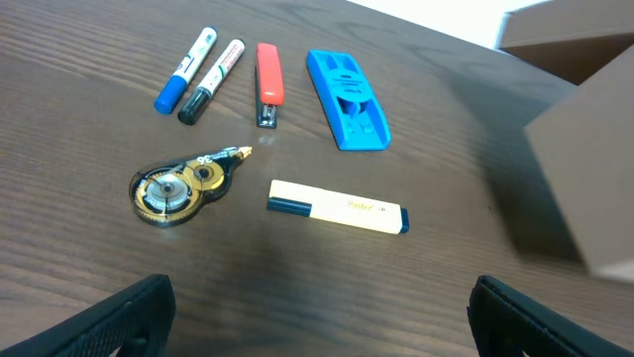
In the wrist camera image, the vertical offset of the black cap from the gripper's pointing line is 0.2 in up.
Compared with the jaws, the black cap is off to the left.
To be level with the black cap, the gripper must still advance 7.9 in.
